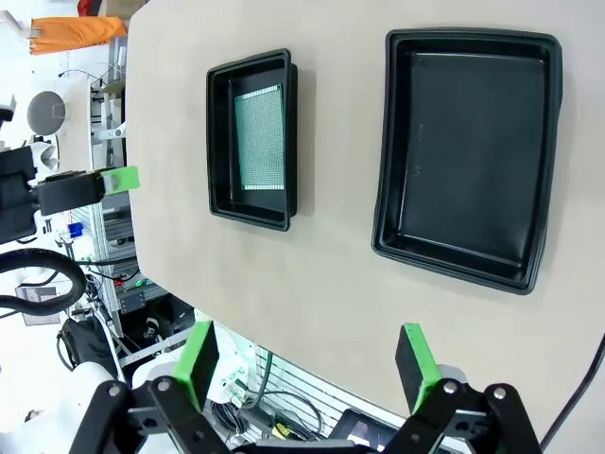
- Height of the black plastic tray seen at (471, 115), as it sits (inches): 1.2
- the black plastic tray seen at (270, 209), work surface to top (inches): 1.2
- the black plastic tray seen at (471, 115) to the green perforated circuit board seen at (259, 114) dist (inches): 9.5
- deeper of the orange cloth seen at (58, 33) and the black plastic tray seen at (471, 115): orange cloth
